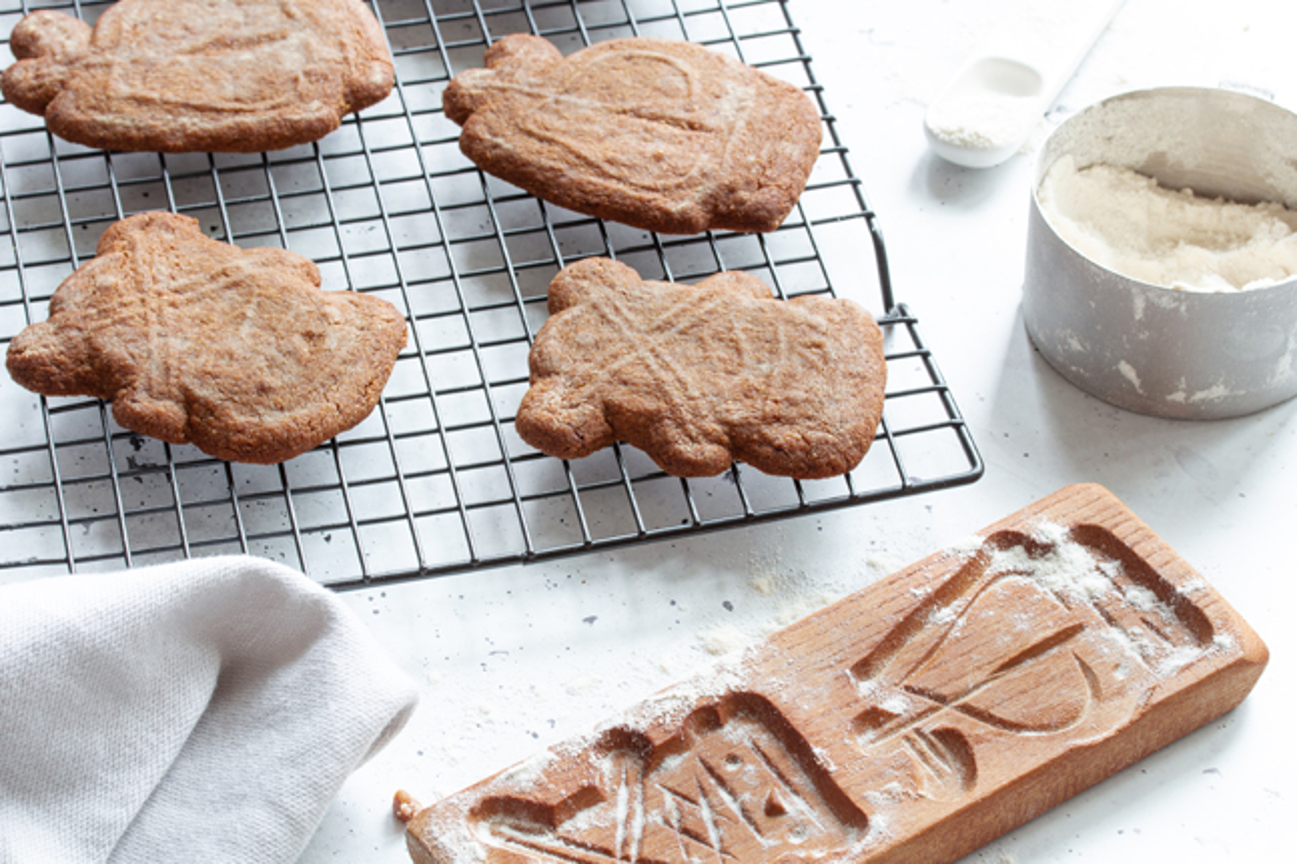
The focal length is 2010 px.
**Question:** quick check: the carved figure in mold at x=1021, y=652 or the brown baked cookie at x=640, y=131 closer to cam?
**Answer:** carved figure in mold

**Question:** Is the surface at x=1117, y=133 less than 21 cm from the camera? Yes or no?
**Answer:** no

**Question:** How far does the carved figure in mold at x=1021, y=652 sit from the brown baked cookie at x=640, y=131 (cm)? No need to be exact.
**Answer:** 16

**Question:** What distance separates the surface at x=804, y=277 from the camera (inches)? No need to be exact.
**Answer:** 20

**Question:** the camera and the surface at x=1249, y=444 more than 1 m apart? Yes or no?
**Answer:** no

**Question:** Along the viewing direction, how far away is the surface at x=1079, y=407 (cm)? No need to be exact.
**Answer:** 49

